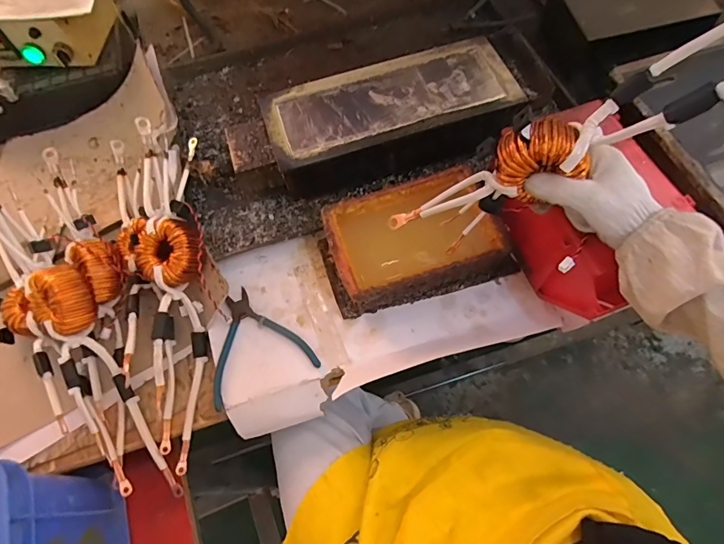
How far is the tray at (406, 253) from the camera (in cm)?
53.9
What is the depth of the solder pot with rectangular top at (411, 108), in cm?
61.3
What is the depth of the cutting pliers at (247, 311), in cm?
52.6
